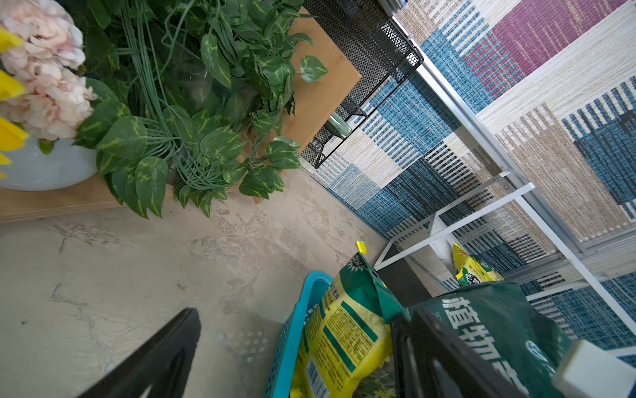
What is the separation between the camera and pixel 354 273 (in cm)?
23.9

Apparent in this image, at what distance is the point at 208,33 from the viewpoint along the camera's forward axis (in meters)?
0.179

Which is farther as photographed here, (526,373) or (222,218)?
(222,218)

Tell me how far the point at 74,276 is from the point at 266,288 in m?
0.236

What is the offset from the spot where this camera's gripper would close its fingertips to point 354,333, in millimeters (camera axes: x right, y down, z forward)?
(43, 72, 113)

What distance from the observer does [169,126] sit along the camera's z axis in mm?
209

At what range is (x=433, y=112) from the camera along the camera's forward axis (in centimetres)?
56.0

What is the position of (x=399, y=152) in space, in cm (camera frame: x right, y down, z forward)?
(26.0, -11.0, 63.0)

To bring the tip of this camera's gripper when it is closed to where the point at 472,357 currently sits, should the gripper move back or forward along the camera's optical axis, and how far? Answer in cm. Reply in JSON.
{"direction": "back", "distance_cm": 2.8}

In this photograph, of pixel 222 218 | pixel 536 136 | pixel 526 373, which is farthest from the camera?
pixel 536 136

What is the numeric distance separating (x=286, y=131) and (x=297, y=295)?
278 mm

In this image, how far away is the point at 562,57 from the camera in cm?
46.2

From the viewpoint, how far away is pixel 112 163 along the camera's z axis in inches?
6.42

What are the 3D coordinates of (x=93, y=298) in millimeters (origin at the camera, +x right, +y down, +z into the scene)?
(-230, 106, 239)

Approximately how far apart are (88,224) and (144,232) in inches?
2.27

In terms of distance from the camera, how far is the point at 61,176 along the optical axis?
0.195 metres

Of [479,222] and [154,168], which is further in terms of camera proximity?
[479,222]

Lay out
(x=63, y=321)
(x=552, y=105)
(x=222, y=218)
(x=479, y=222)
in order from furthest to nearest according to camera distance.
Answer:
(x=479, y=222), (x=552, y=105), (x=222, y=218), (x=63, y=321)

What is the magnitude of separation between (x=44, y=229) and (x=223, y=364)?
0.816 ft

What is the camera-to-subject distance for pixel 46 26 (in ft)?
0.406

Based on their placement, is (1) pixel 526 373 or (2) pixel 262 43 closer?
(1) pixel 526 373

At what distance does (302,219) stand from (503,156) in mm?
523

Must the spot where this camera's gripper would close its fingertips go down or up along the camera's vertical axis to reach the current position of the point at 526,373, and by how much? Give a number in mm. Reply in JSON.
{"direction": "down", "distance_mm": 75}

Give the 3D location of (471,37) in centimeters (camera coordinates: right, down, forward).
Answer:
(34.0, -30.2, 46.1)

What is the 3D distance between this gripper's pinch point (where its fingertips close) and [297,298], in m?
0.333

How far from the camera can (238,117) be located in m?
0.251

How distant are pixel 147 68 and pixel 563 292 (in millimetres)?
1194
